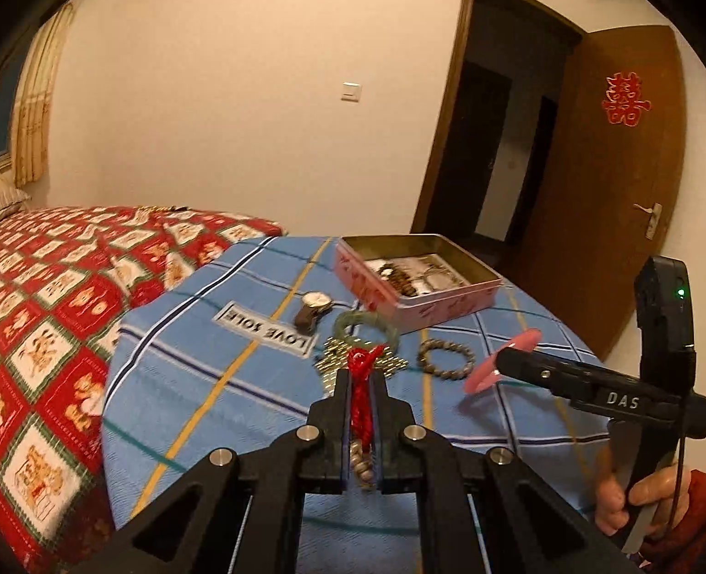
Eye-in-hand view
Input: Estimate the camera's range to point (408, 141). Tell me briefly.
Output: It's about 127 cm away.
Input: I'd like the distance from the camera to point (344, 215). Tell me briefly.
Output: The depth is 148 cm.
Input: what depth is point (503, 145) at
Tell me briefly.
Output: It's roughly 257 cm from the lens.
Input: Q: distance between point (457, 115) and point (344, 215)? Tell me briefly.
Output: I get 207 cm.
Input: Find the distance between point (457, 115) and the camera. Tell me briefly.
Output: 243 cm, roughly.
